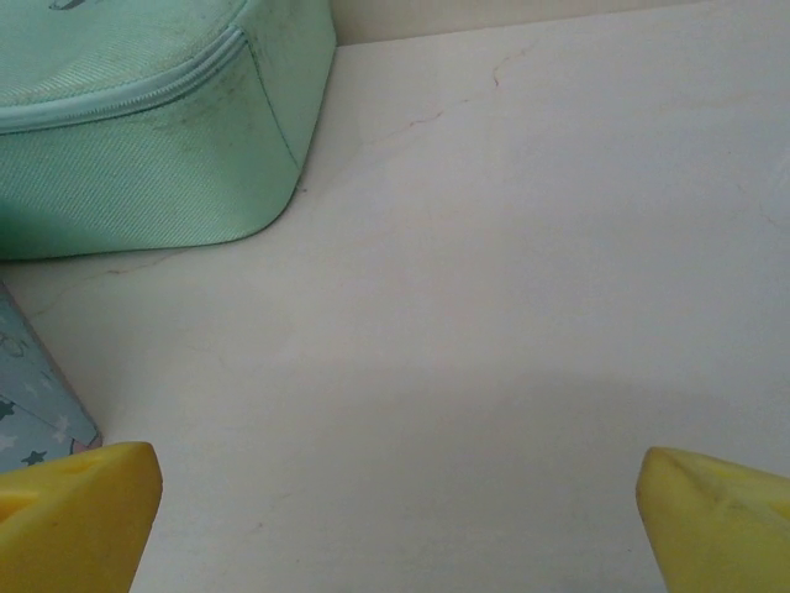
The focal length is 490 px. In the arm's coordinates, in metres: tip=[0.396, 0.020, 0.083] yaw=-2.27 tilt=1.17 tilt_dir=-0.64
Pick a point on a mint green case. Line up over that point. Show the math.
Mint green case: at (136, 111)
Spot straight below the gripper: (431, 553)
Error right in the picture ≈ -0.098 m
Error up in the picture ≈ 0.134 m
Picture right, in the arm's axes = (cos(yaw), sin(yaw)) = (cos(-2.27), sin(-2.27)) = (-0.644, -0.765)
Picture up, in the arm's axes = (-sin(yaw), cos(yaw)) = (0.765, -0.644)
Move = error right × picture right + error up × picture up = -0.098 × (-0.644, -0.765) + 0.134 × (0.765, -0.644) = (0.166, -0.011) m
Goal = tip + move = (0.396, 0.020) + (0.166, -0.011) = (0.562, 0.009) m
Length of the move = √(0.166² + (-0.011)²) = 0.166 m
Lined up to begin with (within 0.02 m)? 0.166 ≥ 0.02, so no
